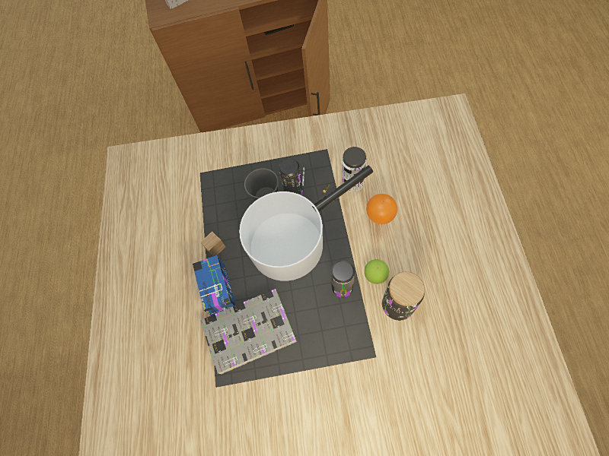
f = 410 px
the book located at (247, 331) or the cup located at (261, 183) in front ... book
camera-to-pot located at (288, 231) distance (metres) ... 1.106
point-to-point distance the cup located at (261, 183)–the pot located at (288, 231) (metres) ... 0.162
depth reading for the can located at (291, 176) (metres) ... 1.032
